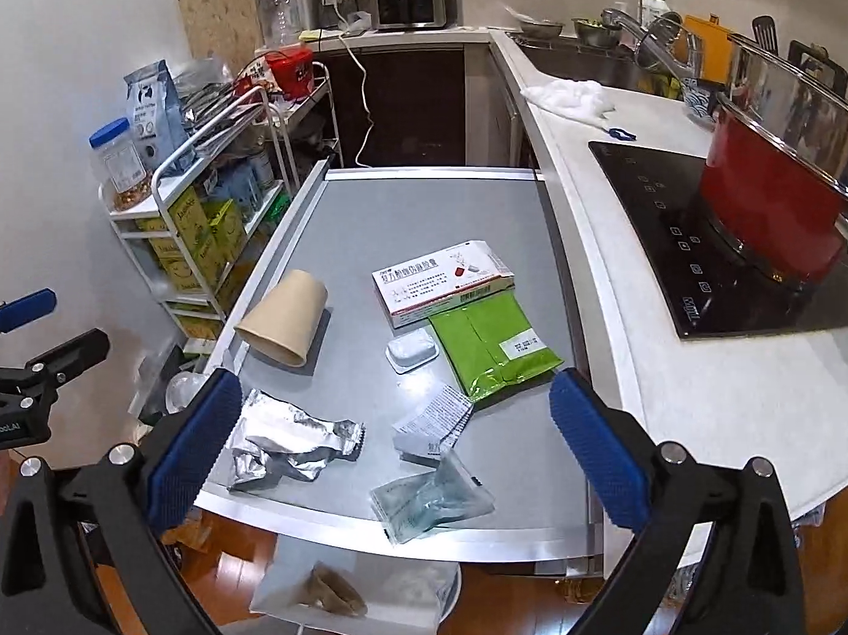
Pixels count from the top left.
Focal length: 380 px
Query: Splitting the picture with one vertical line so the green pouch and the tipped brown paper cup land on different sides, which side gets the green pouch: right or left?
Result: right
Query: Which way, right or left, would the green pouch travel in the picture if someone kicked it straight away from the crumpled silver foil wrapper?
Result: right
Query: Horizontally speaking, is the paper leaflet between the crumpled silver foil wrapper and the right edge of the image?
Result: yes
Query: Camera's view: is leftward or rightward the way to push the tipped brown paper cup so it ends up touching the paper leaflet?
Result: rightward
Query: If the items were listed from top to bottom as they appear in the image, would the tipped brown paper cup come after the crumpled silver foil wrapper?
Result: no
